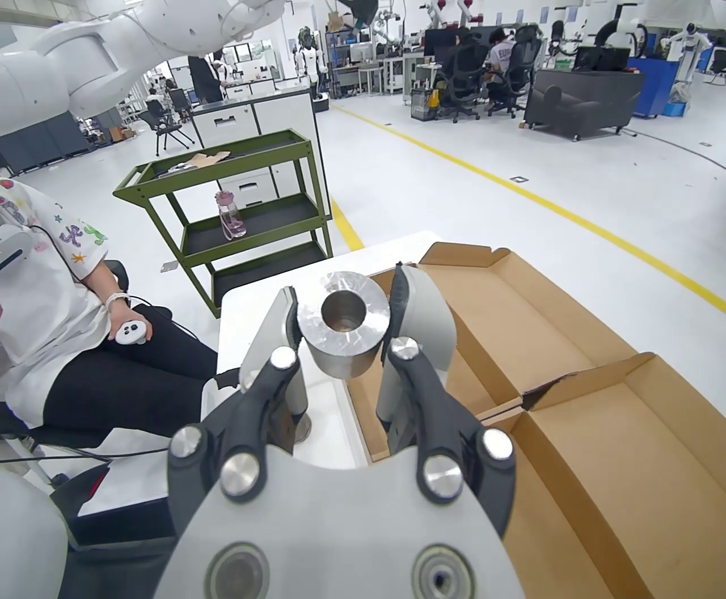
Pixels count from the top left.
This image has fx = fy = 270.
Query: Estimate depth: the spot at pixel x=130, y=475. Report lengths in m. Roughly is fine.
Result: That's 0.60 metres.
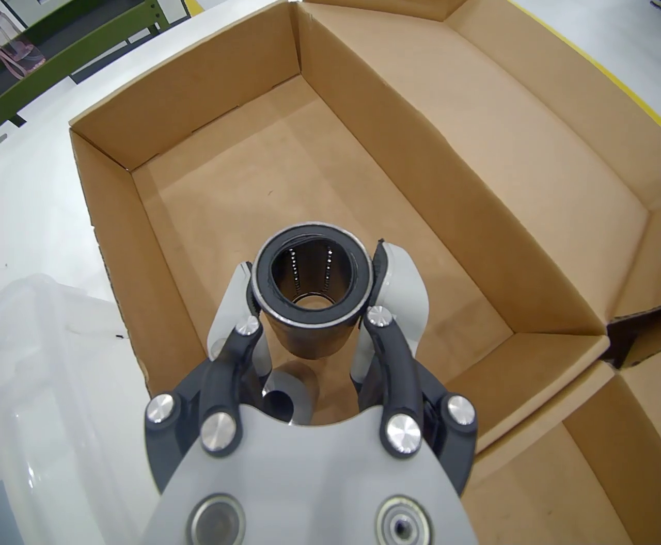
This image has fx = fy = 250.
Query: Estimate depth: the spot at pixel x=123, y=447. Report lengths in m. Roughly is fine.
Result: That's 0.10 metres.
